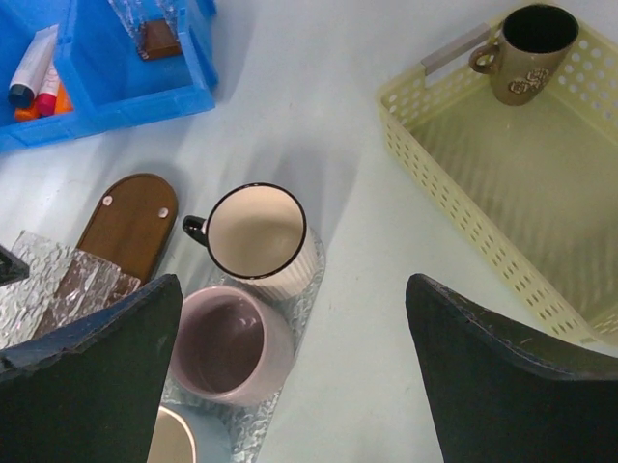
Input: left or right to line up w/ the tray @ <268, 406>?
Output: left
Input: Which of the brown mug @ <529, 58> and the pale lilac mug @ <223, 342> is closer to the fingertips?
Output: the pale lilac mug
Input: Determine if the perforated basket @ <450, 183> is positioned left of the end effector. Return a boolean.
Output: false
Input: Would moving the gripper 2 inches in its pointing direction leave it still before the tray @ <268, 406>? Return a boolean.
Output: false
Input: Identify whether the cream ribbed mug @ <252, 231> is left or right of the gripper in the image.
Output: left
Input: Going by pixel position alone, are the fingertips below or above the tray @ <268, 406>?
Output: above
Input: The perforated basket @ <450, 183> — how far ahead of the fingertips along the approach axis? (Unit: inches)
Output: 6.9 inches
